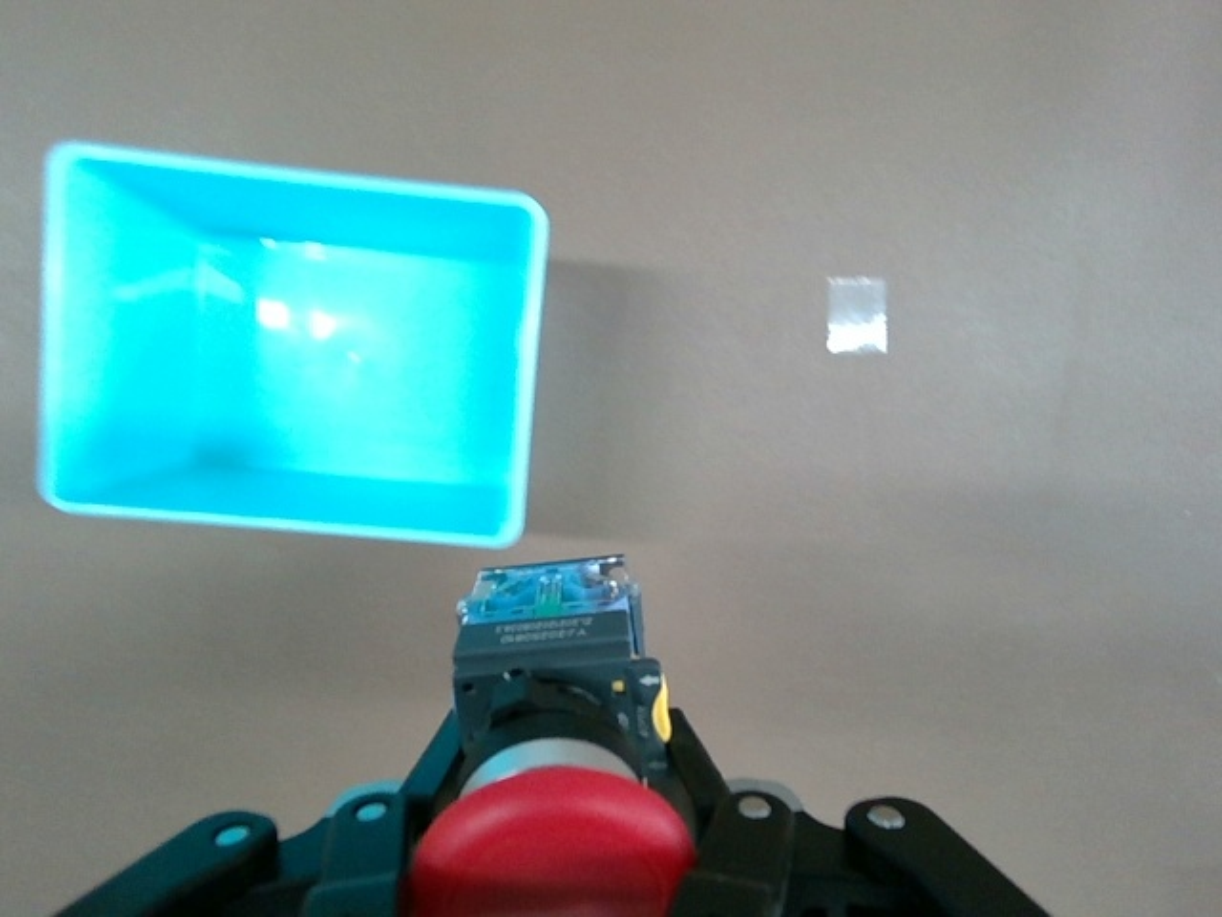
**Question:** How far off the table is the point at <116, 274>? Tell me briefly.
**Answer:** Its height is 44 mm.

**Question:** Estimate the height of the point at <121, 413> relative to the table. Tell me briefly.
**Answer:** It's 40 mm up.

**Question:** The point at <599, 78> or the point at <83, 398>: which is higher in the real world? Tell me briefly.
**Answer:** The point at <83, 398> is higher.

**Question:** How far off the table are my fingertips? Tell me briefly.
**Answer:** The drop is 143 mm.

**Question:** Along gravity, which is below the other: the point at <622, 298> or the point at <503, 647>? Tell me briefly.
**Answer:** The point at <622, 298> is lower.

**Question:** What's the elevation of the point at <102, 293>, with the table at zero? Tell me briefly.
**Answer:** It's 49 mm up.

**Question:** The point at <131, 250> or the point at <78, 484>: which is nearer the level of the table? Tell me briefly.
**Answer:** It's the point at <131, 250>.

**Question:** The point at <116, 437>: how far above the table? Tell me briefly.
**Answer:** Its height is 42 mm.

